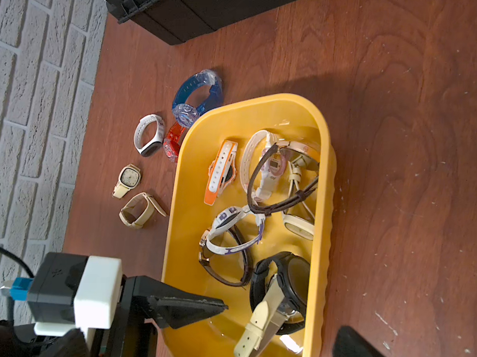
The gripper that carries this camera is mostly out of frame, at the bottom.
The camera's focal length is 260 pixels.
Input: How much lateral travel brings the tool tip in line with the round black watch at pixel (290, 274)? Use centimetres. Answer in JSON. Positive means right.
Output: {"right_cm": 6.3}
Input: what's the forward distance to the round black watch at pixel (290, 274) from the fingertips along the approach axis
Use centimetres. Answer in JSON.
Output: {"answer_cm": 10.7}
